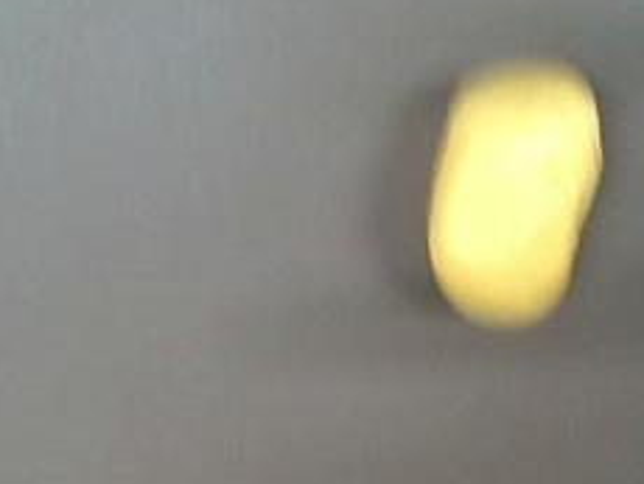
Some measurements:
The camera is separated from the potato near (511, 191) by 37.3 centimetres.
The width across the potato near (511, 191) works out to 5.9 centimetres.
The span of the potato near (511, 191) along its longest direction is 10.2 centimetres.
